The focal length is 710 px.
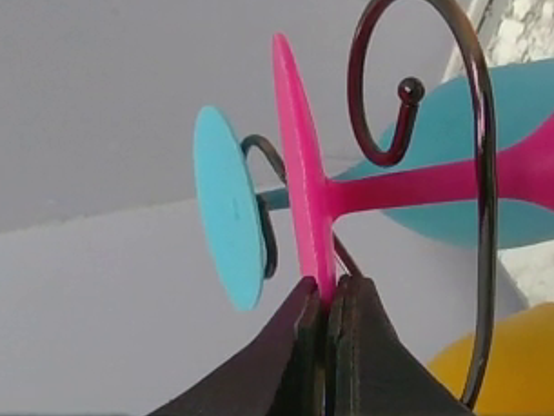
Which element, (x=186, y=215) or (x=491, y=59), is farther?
(x=186, y=215)

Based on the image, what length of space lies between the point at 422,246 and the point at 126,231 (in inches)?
11.25

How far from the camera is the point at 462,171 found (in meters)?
0.16

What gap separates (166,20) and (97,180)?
167mm

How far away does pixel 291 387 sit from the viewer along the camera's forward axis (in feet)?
0.29

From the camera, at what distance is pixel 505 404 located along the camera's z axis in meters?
0.28

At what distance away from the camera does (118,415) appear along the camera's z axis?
1.793 ft

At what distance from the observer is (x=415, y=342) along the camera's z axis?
2.067 ft

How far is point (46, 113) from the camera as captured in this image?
57.5 centimetres

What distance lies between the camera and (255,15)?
1.884ft

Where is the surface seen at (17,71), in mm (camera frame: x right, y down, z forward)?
(-185, -98, 539)

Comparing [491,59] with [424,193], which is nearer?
[424,193]

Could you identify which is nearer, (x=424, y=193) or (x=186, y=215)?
(x=424, y=193)

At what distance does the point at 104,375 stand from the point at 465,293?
13.22 inches

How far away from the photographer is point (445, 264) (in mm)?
698

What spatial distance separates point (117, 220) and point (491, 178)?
555 millimetres

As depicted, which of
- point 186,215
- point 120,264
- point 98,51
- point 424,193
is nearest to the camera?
point 424,193

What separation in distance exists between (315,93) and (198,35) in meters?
0.14

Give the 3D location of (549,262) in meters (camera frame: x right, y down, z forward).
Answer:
(0.233, 0.047, 0.586)

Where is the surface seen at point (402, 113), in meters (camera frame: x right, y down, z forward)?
(0.028, -0.021, 0.154)

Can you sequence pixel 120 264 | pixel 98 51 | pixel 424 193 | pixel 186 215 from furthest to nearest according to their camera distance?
pixel 186 215, pixel 120 264, pixel 98 51, pixel 424 193

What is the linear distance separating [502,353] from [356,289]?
20.0 centimetres

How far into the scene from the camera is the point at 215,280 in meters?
0.64
